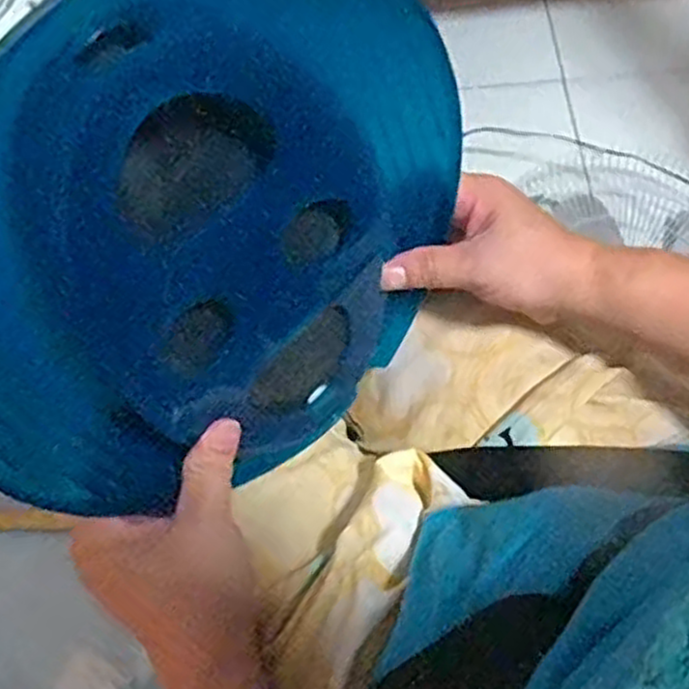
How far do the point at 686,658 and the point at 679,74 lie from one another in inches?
47.22

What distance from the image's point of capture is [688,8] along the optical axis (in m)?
1.175

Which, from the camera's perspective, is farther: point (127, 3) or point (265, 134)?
point (265, 134)

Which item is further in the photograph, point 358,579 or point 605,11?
point 605,11

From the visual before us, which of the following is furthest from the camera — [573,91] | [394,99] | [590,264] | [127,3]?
[573,91]

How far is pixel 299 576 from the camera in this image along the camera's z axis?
0.374 m

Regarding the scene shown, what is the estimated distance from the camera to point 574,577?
284 millimetres

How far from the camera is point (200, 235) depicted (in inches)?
12.87

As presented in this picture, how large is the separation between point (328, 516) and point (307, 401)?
0.209 ft

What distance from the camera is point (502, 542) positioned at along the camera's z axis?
0.332 m

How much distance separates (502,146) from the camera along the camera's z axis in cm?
113.2

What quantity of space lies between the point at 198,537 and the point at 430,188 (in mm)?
201

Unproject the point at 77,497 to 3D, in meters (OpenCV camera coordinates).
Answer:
(-0.107, 0.062, 0.324)

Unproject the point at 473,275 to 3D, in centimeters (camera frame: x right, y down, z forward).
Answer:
(6.5, -3.4, 37.9)

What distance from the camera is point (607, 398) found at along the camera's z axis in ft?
1.352

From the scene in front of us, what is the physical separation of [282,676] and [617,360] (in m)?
0.247

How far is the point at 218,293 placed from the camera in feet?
1.141

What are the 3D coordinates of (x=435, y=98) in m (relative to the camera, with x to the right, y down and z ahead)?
(0.042, -0.114, 0.350)

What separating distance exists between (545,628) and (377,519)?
0.129 metres

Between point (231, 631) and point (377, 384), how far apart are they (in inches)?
7.09

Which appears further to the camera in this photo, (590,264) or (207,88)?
(590,264)

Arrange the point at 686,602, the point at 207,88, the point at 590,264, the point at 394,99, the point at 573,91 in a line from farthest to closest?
the point at 573,91, the point at 590,264, the point at 394,99, the point at 207,88, the point at 686,602

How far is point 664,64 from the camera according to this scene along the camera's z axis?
3.870 feet
